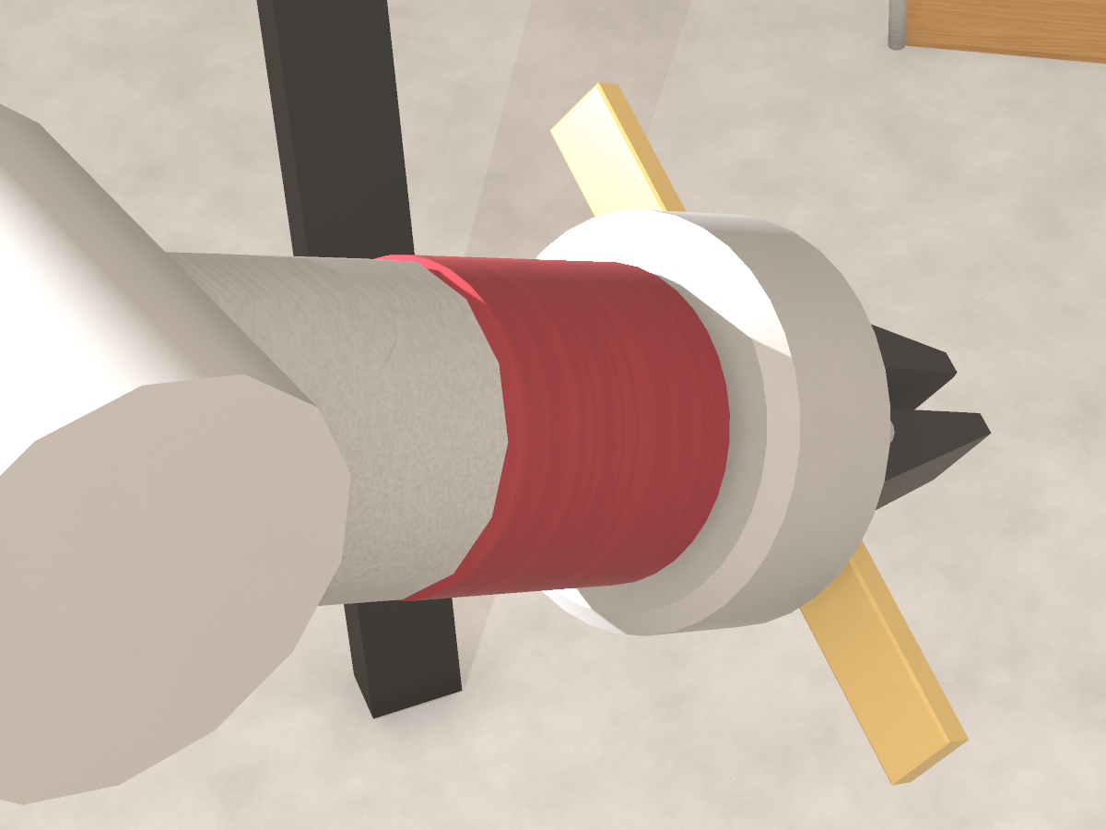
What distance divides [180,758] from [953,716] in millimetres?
1438

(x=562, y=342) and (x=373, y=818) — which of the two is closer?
(x=562, y=342)

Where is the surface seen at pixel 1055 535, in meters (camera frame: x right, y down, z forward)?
(0.310, 0.074, 1.996)

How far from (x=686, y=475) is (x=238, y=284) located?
0.085 metres

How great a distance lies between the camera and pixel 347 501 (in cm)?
40.9

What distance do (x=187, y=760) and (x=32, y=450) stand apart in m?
1.555

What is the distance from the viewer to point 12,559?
0.378m

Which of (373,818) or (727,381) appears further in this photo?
(373,818)

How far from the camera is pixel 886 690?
1.664 feet

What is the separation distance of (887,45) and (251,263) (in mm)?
1944

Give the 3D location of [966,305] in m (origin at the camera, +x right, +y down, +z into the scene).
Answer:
(0.274, -0.072, 2.146)

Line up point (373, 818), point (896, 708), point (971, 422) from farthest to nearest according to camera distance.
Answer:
point (373, 818)
point (971, 422)
point (896, 708)

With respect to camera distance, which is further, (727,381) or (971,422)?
(971,422)

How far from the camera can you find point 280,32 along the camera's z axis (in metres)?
1.555

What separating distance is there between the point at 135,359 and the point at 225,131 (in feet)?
6.405

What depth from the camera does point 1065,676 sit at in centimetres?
191.6

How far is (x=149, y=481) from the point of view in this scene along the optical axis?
1.263ft

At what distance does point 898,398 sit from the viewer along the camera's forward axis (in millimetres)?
564

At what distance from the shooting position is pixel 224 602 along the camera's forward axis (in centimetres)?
40.6

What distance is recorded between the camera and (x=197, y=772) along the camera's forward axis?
6.226 ft

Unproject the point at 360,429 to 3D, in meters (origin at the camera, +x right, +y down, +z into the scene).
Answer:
(-0.025, 0.002, 0.429)

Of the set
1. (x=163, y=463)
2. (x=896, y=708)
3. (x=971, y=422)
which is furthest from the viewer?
(x=971, y=422)

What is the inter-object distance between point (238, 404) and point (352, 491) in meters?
0.047
